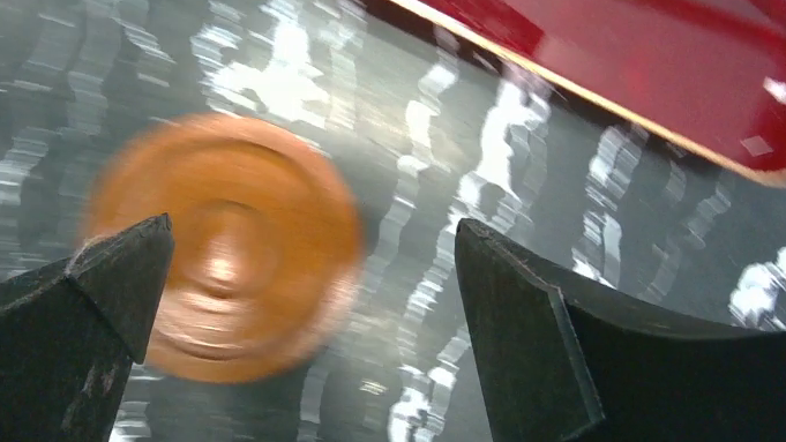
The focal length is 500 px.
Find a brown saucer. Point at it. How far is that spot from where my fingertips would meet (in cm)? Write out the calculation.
Where the fingertips would meet: at (309, 229), depth ≈ 14.9 cm
Brown saucer: at (251, 193), depth ≈ 20.6 cm
Ahead = object depth - fingertip depth = 20.6 - 14.9 = 5.7 cm
Right of the fingertips ≈ -2.7 cm
Down from the fingertips ≈ -0.8 cm
Total distance = √(ahead² + right² + down²) = √(5.7² + (-2.7)² + (-0.8)²) = 6.4 cm
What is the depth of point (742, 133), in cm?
23.5
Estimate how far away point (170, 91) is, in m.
0.207
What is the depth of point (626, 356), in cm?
6.3
